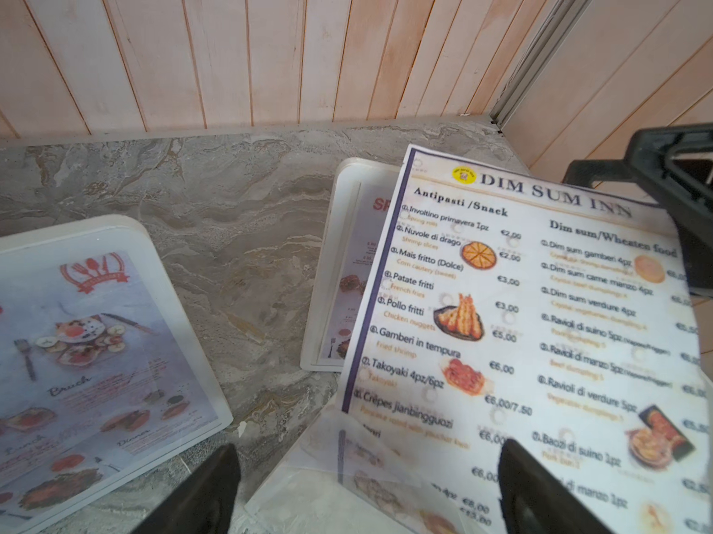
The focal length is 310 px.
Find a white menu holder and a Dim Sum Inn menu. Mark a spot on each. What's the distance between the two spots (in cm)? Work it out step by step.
White menu holder: pixel (364, 183), depth: about 19.0 cm
Dim Sum Inn menu: pixel (526, 324), depth: about 13.9 cm
Offset in the image plane: about 10.5 cm
Depth offset = 19.0 - 13.9 = 5.1 cm
Total distance = sqrt(offset in the image plane^2 + depth offset^2) = sqrt(10.5^2 + 5.1^2) = 11.7 cm
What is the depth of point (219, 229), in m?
0.370
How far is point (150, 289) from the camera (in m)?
0.149
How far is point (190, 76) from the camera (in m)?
0.393
